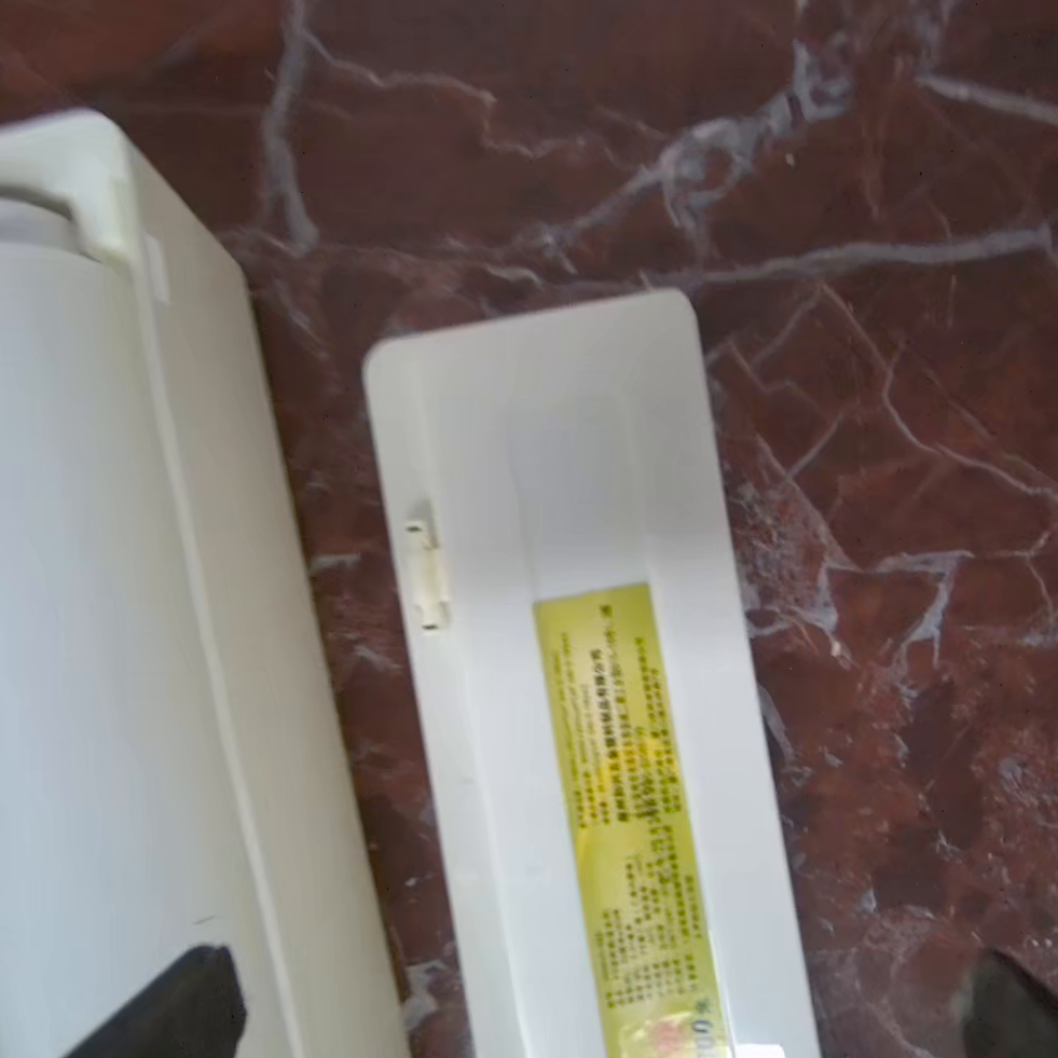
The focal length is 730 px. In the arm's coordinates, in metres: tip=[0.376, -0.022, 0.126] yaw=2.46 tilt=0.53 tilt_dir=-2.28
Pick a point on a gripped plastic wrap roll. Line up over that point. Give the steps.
Gripped plastic wrap roll: pixel (97, 840)
Where the gripper would land: (585, 787)
Offset right in the image ≈ -0.101 m
Offset up in the image ≈ 0.001 m
Image right, in the arm's axes = (cos(yaw), sin(yaw)) = (cos(2.46), sin(2.46)) = (-0.777, 0.630)
Image up, in the arm's axes = (-sin(yaw), cos(yaw)) = (-0.630, -0.777)
Move = offset right * image right + offset up * image up = -0.101 * (-0.777, 0.630) + 0.001 * (-0.630, -0.777) = (0.078, -0.064) m
Target = tip + move = (0.376, -0.022) + (0.078, -0.064) = (0.454, -0.086) m
Length of the move = sqrt(0.078^2 + (-0.064)^2) = 0.101 m
Already lined up (within 0.02 m)? 0.101 >= 0.02, so no
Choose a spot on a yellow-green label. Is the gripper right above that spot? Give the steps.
Yellow-green label: pixel (607, 691)
Where the gripper would land: (585, 787)
Offset right in the image ≈ 0.006 m
Offset up in the image ≈ 0.024 m
Image right, in the arm's axes = (cos(yaw), sin(yaw)) = (cos(2.46), sin(2.46)) = (-0.777, 0.630)
Image up, in the arm's axes = (-sin(yaw), cos(yaw)) = (-0.630, -0.777)
Move = offset right * image right + offset up * image up = 0.006 * (-0.777, 0.630) + 0.024 * (-0.630, -0.777) = (-0.020, -0.015) m
Target = tip + move = (0.376, -0.022) + (-0.020, -0.015) = (0.356, -0.037) m
Length of the move = sqrt((-0.020)^2 + (-0.015)^2) = 0.025 m
Lined up (within 0.02 m)? 0.025 >= 0.02, so no
